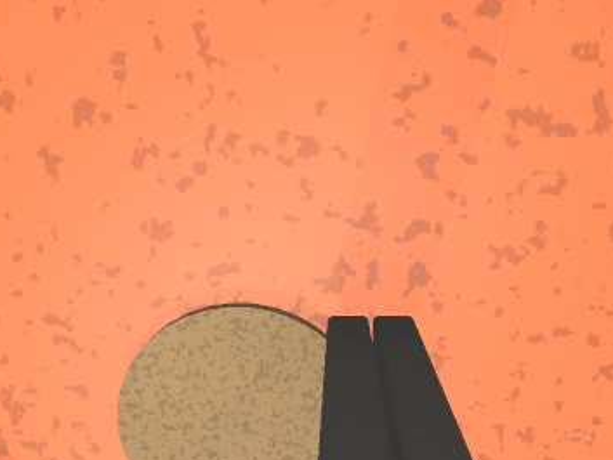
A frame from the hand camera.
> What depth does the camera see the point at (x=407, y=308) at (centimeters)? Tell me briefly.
About 14.8 centimeters from the camera.
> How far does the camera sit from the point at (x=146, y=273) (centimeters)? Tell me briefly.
Depth: 15.4 centimeters.
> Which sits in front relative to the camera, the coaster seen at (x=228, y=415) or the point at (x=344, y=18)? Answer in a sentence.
The nearer one is the point at (x=344, y=18).
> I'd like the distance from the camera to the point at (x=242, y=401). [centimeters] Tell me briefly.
Depth: 15.6 centimeters.
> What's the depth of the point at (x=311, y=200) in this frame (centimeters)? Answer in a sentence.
It's about 14.3 centimeters away.
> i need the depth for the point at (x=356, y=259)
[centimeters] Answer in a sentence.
It's about 14.6 centimeters away.
